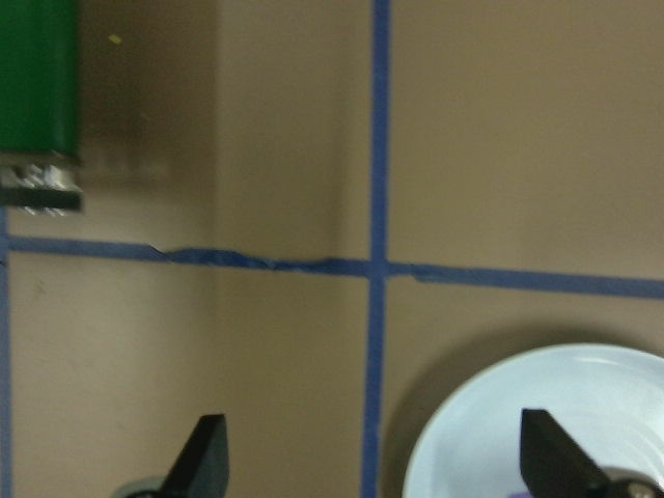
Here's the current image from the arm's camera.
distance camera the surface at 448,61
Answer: It's about 26.0 cm away.
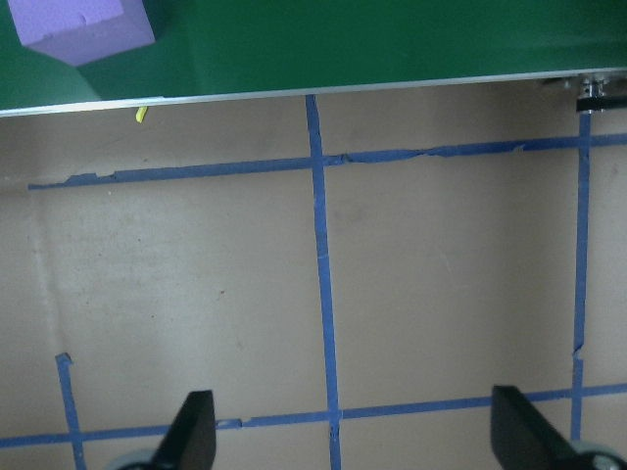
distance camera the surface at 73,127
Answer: It's about 38.8 cm away.
